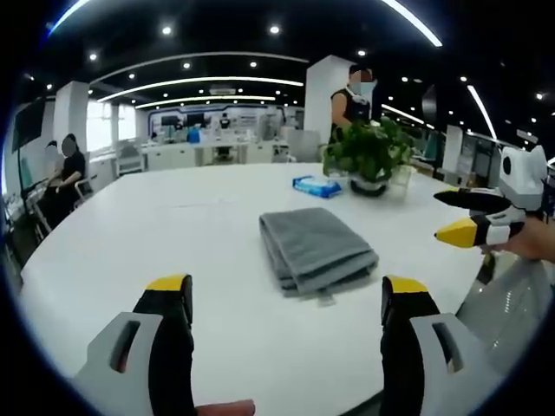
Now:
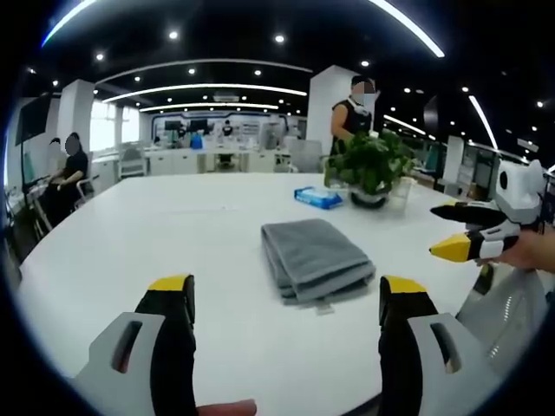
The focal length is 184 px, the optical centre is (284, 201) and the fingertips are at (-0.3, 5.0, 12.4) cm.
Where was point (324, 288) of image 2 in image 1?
[326, 278]
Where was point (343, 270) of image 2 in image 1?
[345, 259]
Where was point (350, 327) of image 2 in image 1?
[352, 319]
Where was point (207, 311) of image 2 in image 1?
[206, 307]
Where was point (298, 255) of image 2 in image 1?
[298, 245]
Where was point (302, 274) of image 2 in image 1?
[302, 264]
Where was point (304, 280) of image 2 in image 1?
[305, 271]
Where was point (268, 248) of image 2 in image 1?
[267, 238]
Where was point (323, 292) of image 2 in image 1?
[324, 283]
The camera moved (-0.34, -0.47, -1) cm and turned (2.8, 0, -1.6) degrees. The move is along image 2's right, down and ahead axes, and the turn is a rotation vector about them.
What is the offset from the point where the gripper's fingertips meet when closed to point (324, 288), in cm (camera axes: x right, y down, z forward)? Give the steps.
In image 1: (326, 278)
Lens distortion: small
Corrected for the turn = (326, 278) rotated by (-2.8, 0, 1.6) degrees = (325, 290)
Shift in y = 290 - 288 = 2 px, too small to triangulate
Depth by eye: about 24.8 cm
Right of the camera: about 6.0 cm
Down from the camera: about 12.8 cm
Offset = (right, down, depth) - fingertips = (6.0, 12.8, 24.8) - (-0.3, 5.0, 12.4) = (6.3, 7.8, 12.4) cm
Between the fingers? no
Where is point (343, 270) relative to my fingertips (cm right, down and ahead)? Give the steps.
In image 1: (345, 259)
Lens distortion: small
Corrected for the turn = (345, 259) rotated by (-2.8, 0, 1.6) degrees = (344, 271)
Shift in x = 344 - 343 = 1 px, too small to triangulate
Depth by eye: about 26.7 cm
Right of the camera: about 9.4 cm
Down from the camera: about 10.9 cm
Offset = (right, down, depth) - fingertips = (9.4, 10.9, 26.7) - (-0.3, 5.0, 12.4) = (9.7, 5.9, 14.3) cm
Between the fingers? no
